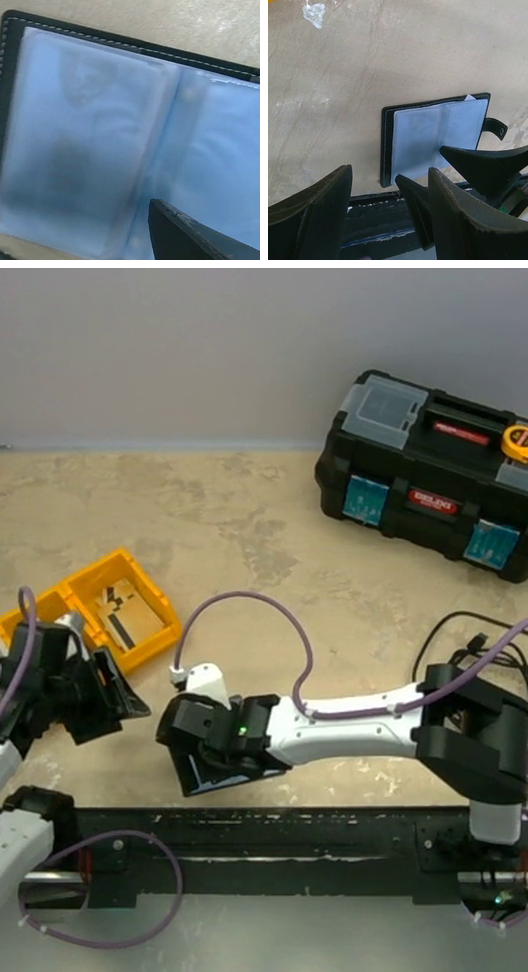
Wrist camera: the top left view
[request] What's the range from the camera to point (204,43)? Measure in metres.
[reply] Roughly 0.142 m from the viewpoint.
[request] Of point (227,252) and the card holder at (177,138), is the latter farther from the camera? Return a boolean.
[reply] True
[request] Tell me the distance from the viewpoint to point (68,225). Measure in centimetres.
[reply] About 15.6 cm.
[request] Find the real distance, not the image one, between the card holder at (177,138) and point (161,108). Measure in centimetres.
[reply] About 1.4 cm apart.
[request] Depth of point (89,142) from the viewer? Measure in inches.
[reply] It's roughly 5.7 in from the lens.
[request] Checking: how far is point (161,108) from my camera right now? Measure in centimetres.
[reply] 14.1 cm, roughly.
